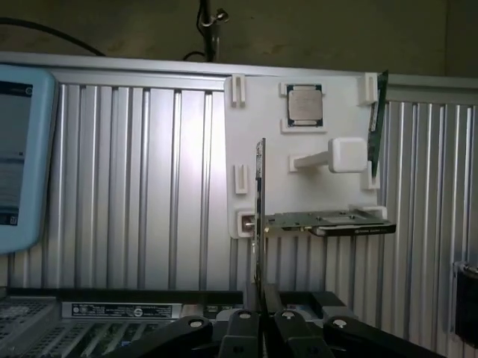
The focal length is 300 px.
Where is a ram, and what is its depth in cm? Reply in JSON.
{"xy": [379, 127], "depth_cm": 35.8}
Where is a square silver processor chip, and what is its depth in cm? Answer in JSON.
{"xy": [305, 104], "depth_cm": 36.3}
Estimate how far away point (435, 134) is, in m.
0.40
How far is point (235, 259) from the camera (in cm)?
38.3
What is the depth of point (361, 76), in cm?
37.1
